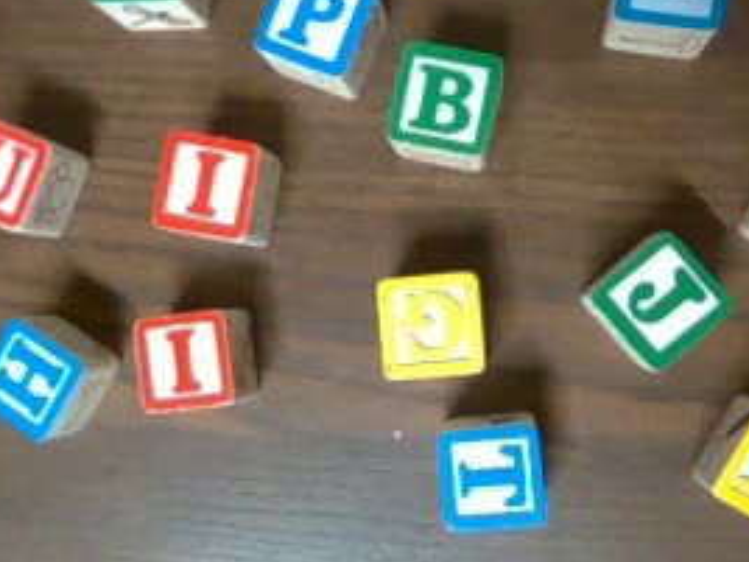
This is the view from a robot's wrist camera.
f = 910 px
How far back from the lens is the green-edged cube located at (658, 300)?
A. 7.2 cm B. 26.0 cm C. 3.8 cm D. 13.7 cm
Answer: B
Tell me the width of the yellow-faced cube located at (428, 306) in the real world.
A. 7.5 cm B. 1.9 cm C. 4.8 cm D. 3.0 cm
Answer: D
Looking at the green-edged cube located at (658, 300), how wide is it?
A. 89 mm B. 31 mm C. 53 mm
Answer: B
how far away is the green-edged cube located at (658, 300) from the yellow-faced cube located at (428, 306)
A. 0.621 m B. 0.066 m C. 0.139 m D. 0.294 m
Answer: B
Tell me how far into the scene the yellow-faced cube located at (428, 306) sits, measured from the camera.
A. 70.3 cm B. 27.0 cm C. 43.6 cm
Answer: B
